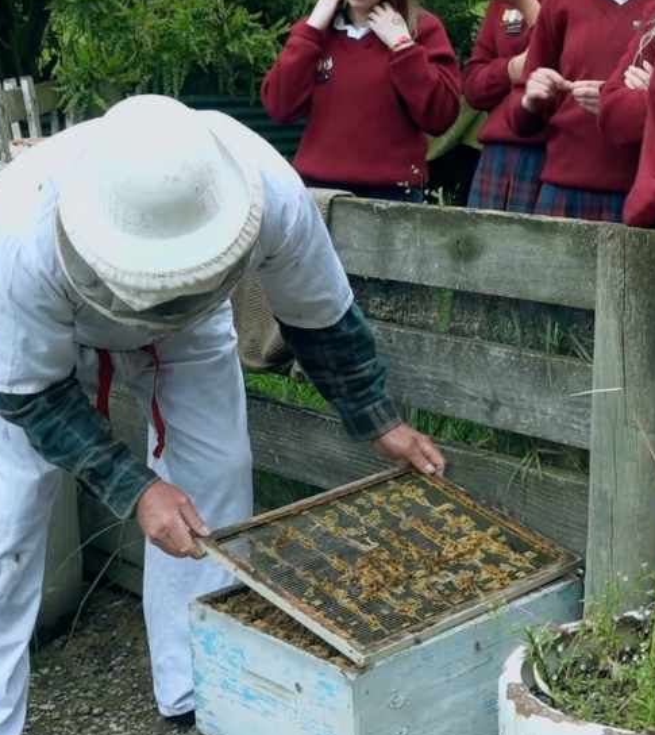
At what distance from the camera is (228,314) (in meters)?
3.99

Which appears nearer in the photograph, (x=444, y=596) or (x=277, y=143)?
(x=444, y=596)

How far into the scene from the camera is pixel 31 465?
3.82 meters

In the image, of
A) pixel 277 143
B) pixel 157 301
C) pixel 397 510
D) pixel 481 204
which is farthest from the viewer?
pixel 277 143

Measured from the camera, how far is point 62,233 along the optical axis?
3.15 metres

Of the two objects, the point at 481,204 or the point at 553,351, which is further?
the point at 481,204

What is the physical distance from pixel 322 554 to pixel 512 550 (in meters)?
0.48

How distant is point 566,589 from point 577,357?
0.59 metres

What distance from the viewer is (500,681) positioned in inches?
119

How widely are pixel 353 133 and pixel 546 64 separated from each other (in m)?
0.74

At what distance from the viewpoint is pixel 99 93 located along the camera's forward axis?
5962 mm

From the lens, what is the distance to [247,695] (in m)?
3.41

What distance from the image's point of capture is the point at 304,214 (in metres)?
3.49

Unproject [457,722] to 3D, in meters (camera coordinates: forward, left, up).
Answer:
(3.30, -0.31, -0.83)

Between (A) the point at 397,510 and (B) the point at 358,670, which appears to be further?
(A) the point at 397,510

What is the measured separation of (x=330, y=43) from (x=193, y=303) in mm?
1884

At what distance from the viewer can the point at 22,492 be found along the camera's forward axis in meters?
3.81

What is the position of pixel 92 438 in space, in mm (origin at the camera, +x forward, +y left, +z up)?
(3496, 582, -176)

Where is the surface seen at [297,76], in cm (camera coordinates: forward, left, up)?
(467, 10, 96)

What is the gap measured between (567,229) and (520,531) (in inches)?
30.1

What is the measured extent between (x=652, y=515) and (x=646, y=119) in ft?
3.23

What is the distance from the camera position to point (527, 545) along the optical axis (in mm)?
3530

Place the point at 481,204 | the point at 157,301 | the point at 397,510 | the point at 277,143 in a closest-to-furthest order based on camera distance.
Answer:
the point at 157,301 → the point at 397,510 → the point at 481,204 → the point at 277,143
